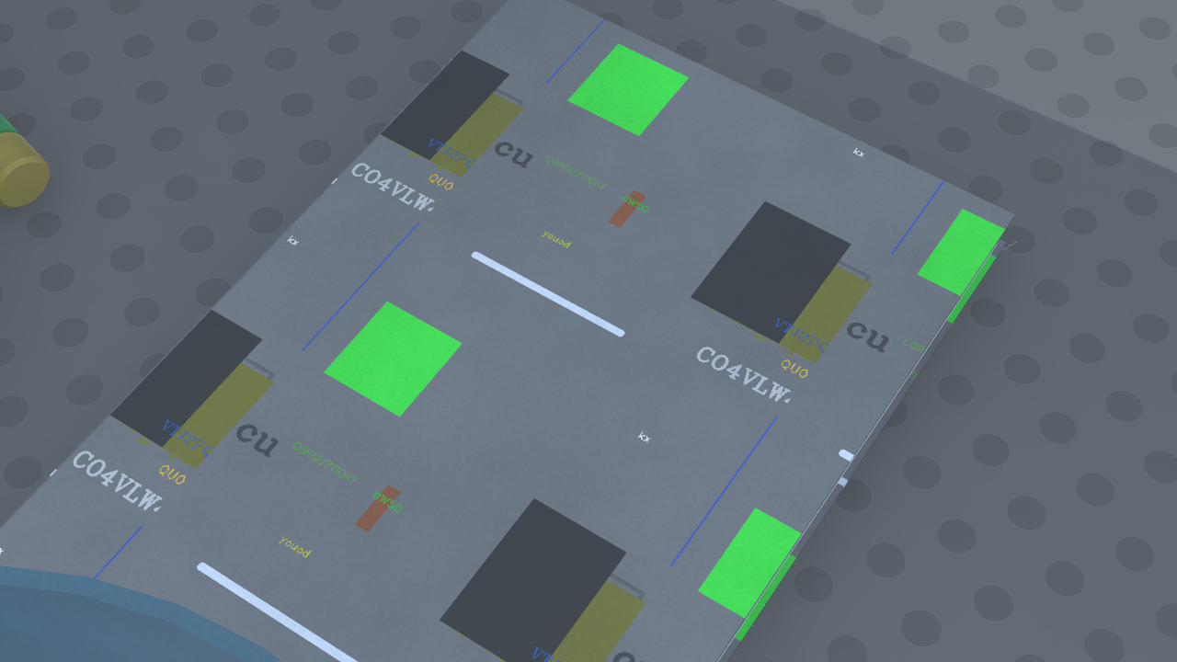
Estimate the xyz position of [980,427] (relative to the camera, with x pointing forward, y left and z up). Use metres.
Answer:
(0.393, -0.086, -0.021)

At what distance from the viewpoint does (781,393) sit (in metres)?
0.39

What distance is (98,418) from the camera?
394 millimetres

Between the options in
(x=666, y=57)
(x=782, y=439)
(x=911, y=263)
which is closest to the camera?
(x=782, y=439)

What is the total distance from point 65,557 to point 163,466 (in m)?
0.03

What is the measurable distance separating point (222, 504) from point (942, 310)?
0.531 feet

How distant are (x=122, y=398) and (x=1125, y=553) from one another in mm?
220

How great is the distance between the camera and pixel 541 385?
1.264ft

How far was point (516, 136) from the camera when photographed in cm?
42.6

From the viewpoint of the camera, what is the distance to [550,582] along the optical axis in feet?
1.18

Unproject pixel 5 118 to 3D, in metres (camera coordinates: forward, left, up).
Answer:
(0.444, 0.145, 0.053)

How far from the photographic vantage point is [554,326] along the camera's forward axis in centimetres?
39.4

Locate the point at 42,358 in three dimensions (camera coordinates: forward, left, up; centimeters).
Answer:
(40.3, 12.3, -0.6)

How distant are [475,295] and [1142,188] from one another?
0.17 meters

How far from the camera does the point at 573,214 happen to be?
0.41 metres

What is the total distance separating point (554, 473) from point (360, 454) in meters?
0.04

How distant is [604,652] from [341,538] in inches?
2.32

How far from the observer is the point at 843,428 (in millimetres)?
380

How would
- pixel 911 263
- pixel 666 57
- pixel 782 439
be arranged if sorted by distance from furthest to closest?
pixel 666 57
pixel 911 263
pixel 782 439

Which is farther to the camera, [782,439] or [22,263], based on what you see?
[22,263]

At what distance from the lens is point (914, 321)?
1.298 ft
